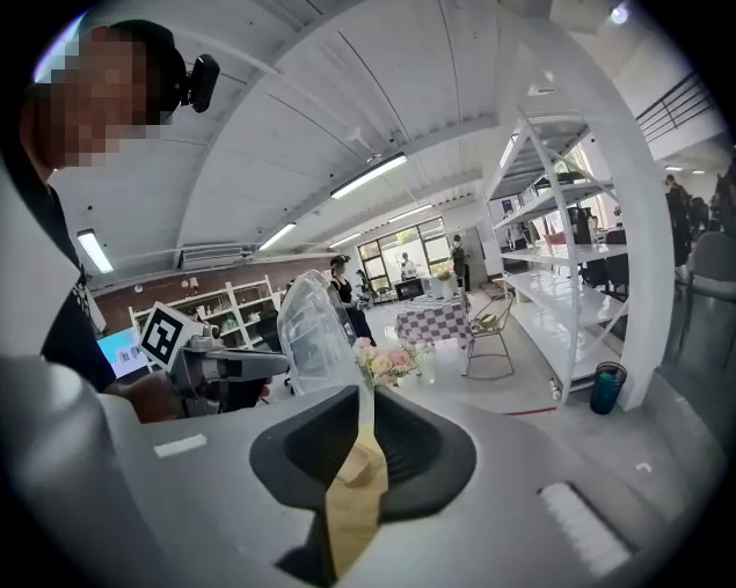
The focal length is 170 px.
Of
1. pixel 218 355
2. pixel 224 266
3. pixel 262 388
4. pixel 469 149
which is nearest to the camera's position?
pixel 218 355

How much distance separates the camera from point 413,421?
0.07 metres

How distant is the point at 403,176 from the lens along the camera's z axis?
2969 mm

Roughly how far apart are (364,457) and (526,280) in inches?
103.73

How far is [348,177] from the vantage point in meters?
2.49

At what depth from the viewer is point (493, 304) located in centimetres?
304.7

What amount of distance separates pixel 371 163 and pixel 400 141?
54.1cm

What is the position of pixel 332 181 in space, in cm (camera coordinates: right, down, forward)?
(-57.9, -184.2, 254.2)

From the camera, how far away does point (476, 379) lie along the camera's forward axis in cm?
142.7

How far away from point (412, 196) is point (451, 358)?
3.38m

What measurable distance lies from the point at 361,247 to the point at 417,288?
3.01 metres

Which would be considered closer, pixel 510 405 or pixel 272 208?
pixel 510 405

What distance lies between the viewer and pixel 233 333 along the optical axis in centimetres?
319.2

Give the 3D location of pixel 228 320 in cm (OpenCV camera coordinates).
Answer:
(-290.4, 52.9, 306.2)

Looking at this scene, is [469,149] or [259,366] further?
[469,149]

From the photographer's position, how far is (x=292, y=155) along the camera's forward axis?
5.590ft

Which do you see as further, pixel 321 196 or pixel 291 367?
pixel 321 196

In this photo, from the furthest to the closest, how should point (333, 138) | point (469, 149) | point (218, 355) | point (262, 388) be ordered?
point (469, 149)
point (333, 138)
point (262, 388)
point (218, 355)

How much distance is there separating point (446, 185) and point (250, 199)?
387.3 centimetres

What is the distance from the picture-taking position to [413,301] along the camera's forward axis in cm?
210.4

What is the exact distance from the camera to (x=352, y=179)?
2.15 meters

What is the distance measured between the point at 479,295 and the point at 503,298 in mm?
752

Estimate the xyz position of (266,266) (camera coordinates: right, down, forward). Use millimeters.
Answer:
(-2891, -787, 4530)
